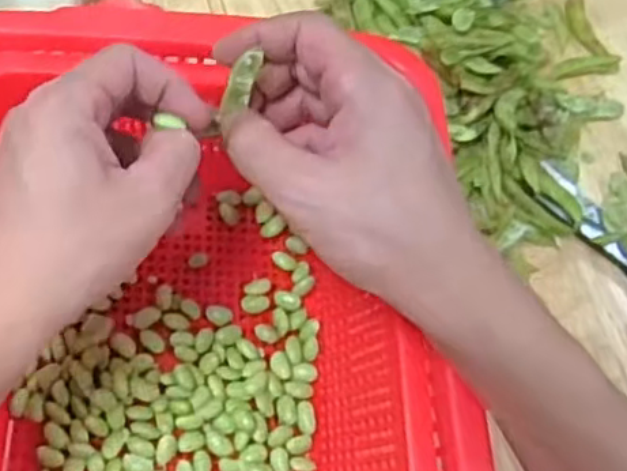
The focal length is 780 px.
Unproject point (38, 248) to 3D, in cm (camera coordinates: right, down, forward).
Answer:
(-10.1, 0.5, 27.8)

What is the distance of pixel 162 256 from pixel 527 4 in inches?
12.40

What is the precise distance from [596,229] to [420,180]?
8.84 inches

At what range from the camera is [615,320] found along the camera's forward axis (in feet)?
1.609

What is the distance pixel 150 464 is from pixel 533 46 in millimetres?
351

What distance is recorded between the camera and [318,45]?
325mm

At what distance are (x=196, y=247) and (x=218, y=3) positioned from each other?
182 mm

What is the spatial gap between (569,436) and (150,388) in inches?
7.49

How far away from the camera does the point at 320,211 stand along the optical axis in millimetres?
310

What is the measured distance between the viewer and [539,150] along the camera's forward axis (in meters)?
0.496

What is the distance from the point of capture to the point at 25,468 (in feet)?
1.251

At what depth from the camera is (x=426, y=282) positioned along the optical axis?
311 millimetres

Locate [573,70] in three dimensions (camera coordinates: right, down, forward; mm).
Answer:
(165, -109, 542)

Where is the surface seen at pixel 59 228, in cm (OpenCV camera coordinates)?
(-9.4, -0.2, 28.1)

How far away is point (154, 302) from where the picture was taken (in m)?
0.422

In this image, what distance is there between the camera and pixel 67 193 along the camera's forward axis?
284 mm

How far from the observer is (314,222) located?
31.3 cm

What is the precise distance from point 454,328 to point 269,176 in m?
0.090
